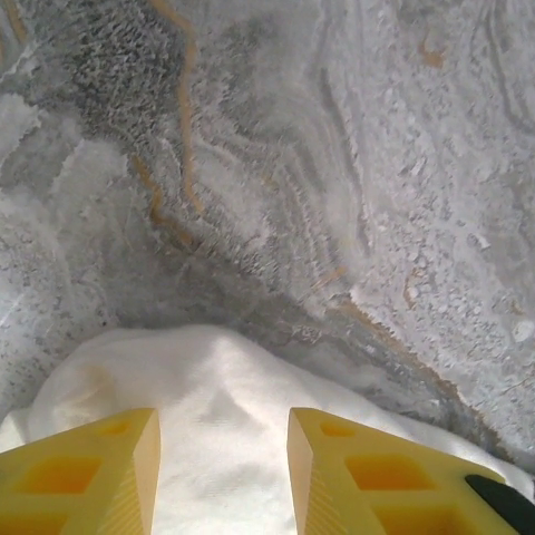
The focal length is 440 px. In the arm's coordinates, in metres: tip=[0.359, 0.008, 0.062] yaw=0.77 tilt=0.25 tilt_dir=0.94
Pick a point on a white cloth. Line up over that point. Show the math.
White cloth: pixel (223, 395)
Going straight down, the gripper lands at: (201, 367)
Gap right in the image ≈ 0.006 m
Gap up in the image ≈ -0.008 m
Image right, in the arm's axes = (cos(yaw), sin(yaw)) = (cos(0.77), sin(0.77)) = (0.718, 0.696)
Image up, in the arm's axes = (-sin(yaw), cos(yaw)) = (-0.696, 0.718)
Move = gap right × image right + gap up × image up = 0.006 × (0.718, 0.696) + (-0.008) × (-0.696, 0.718) = (0.010, -0.002) m
Target = tip + move = (0.359, 0.008) + (0.010, -0.002) = (0.369, 0.006) m
Distance to move = √(0.010² + (-0.002)²) = 0.010 m
Lined up before the move (within 0.02 m)? 0.010 < 0.02, so yes
